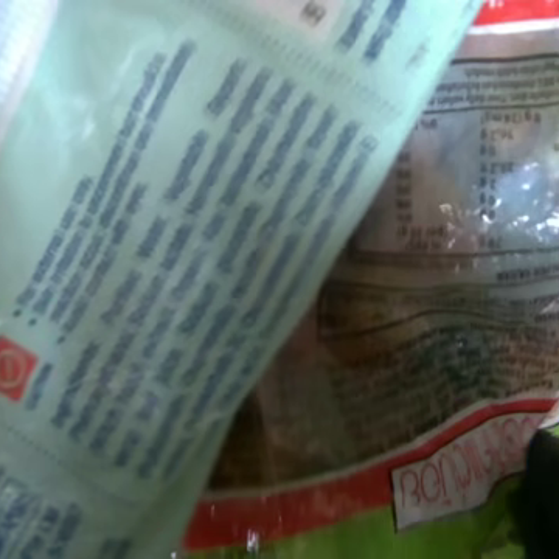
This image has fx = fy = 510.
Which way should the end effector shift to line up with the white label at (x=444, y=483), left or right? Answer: right
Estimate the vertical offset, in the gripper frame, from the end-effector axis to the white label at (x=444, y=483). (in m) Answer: 0.004 down
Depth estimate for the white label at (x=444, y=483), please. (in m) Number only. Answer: 0.096
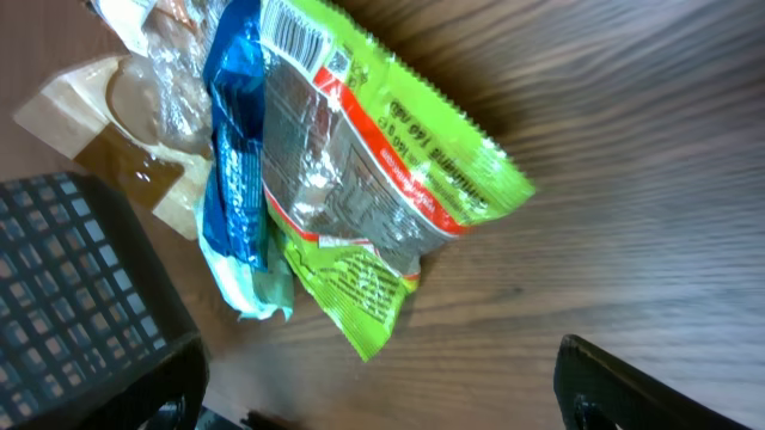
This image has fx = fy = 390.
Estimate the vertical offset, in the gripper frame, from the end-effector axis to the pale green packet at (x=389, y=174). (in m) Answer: 0.021 up
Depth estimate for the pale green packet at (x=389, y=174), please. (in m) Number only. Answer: 0.155
